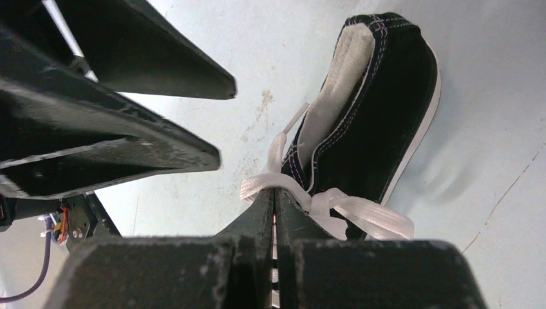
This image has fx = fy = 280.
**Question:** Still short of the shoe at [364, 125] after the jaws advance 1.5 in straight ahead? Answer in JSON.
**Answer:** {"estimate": false}

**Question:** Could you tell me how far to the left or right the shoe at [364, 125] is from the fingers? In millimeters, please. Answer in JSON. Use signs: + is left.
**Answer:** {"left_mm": -46}

